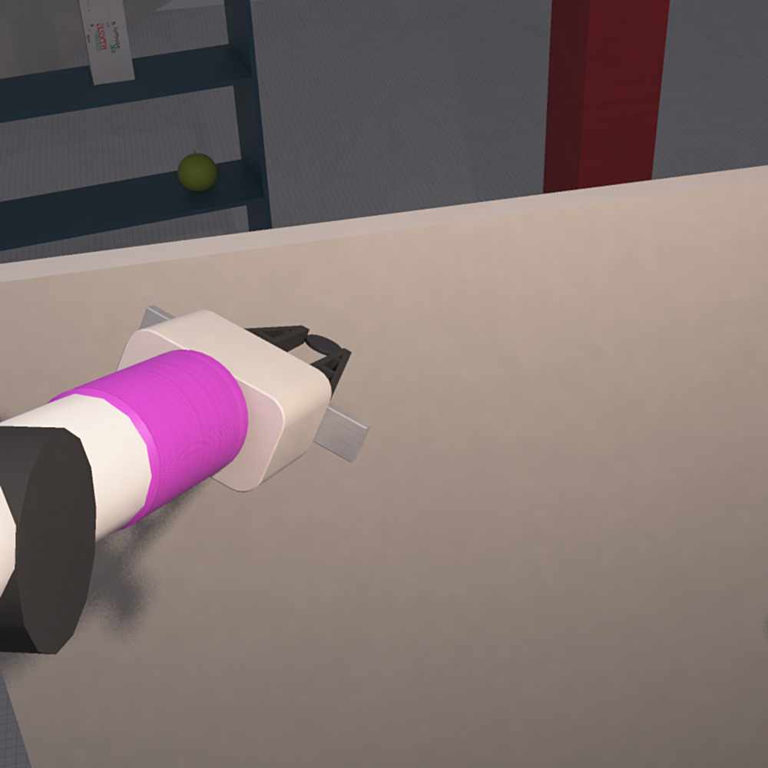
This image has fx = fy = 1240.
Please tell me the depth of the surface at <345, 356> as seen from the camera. Roughly 0.56 m.
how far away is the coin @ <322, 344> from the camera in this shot Depth: 0.57 m.
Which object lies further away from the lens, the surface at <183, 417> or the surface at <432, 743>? The surface at <432, 743>.
